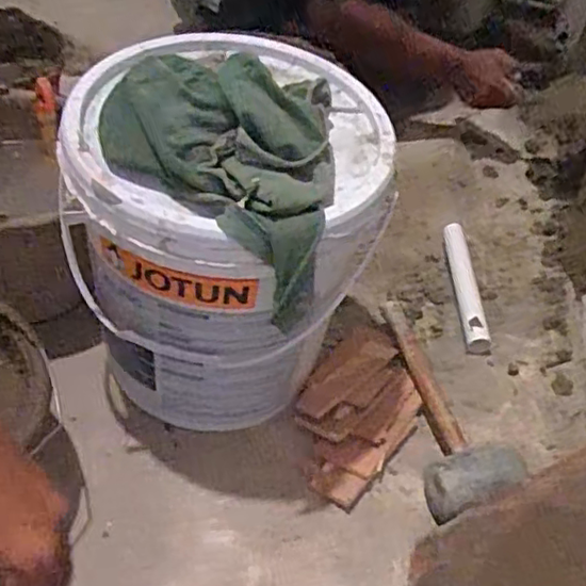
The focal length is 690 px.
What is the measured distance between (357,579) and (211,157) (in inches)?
17.61

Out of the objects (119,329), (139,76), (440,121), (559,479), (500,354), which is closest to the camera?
(559,479)

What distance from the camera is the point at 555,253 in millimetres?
1083

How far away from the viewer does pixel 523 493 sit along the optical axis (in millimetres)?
603

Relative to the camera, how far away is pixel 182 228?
0.544 m

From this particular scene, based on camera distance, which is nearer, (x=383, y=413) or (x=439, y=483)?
(x=439, y=483)

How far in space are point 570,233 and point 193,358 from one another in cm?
67.9

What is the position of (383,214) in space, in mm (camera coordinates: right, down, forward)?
(81, -70, 617)

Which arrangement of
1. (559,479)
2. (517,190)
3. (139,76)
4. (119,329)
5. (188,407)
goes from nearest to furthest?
(559,479), (139,76), (119,329), (188,407), (517,190)

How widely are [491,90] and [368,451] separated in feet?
2.686

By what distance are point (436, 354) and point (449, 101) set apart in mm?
632

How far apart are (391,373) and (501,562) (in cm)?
30.4

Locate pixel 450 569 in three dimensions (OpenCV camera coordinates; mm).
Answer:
(145, 256, 645)

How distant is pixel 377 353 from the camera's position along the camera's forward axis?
2.896 feet

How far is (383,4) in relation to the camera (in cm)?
116.6

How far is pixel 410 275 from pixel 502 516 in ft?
1.509

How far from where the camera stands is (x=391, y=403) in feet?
2.739

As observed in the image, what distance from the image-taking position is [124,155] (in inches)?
22.84

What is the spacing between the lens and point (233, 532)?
2.384 feet

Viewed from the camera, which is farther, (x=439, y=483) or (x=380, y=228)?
(x=439, y=483)

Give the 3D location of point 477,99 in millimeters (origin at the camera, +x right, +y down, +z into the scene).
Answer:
(352, -369, 1308)

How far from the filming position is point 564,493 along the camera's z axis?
551 millimetres
